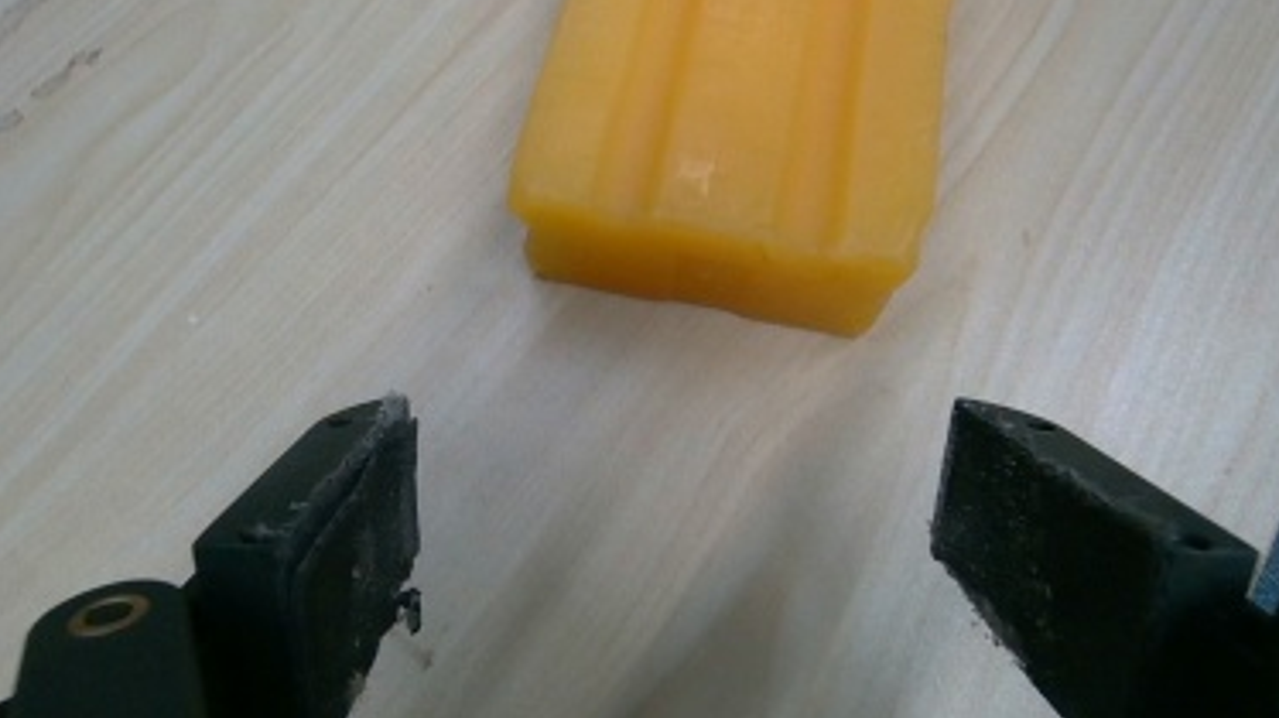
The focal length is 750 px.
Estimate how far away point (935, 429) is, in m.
0.141
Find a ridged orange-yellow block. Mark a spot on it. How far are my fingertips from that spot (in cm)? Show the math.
Where the fingertips would meet: pixel (675, 446), depth ~ 11.4 cm
Ridged orange-yellow block: pixel (726, 172), depth ~ 12.3 cm
Forward = object depth - fingertip depth = 12.3 - 11.4 = 0.9 cm
Right of the fingertips ~ 0.9 cm
Down from the fingertips ~ -4.5 cm
Straight-line distance = sqrt(forward**2 + right**2 + down**2) = sqrt(0.9**2 + 0.9**2 + (-4.5)**2) = 4.7 cm
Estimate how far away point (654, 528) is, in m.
0.136
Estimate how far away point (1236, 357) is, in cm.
14.3
